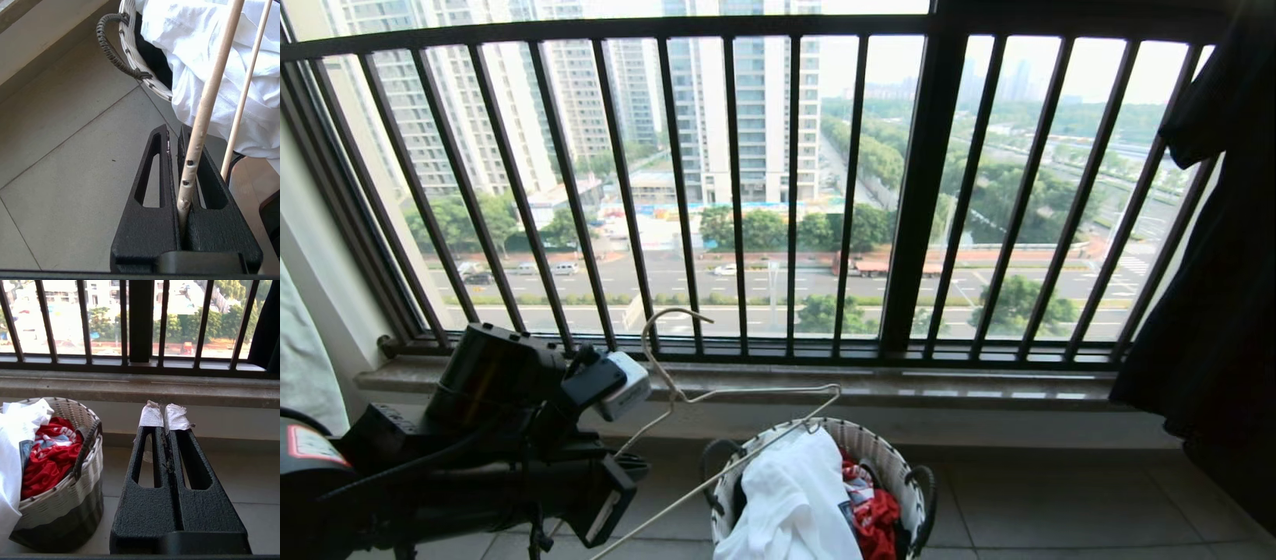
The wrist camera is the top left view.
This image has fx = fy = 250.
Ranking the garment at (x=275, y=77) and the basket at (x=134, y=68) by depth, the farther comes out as the basket.
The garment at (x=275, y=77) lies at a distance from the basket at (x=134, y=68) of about 24.5 cm.
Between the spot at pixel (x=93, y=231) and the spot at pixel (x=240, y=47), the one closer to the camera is the spot at pixel (x=240, y=47).
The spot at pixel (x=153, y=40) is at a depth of 44.5 cm.
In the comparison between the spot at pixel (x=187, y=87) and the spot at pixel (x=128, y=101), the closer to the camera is the spot at pixel (x=187, y=87).
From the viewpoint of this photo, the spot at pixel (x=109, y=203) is 84.7 cm away.
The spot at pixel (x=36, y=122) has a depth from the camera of 89.2 cm.
